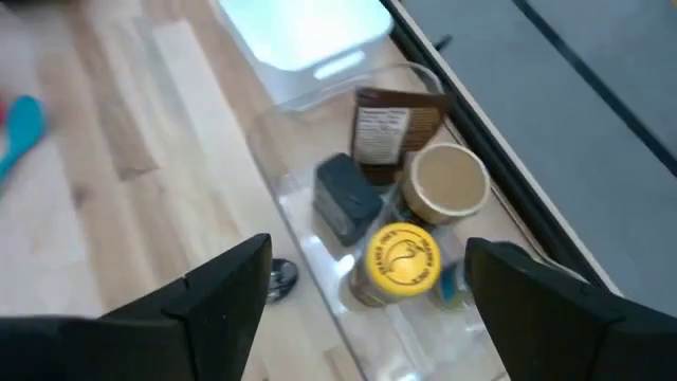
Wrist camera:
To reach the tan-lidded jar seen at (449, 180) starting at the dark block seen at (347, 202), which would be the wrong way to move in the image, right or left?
left
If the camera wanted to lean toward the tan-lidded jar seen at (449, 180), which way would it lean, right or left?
right
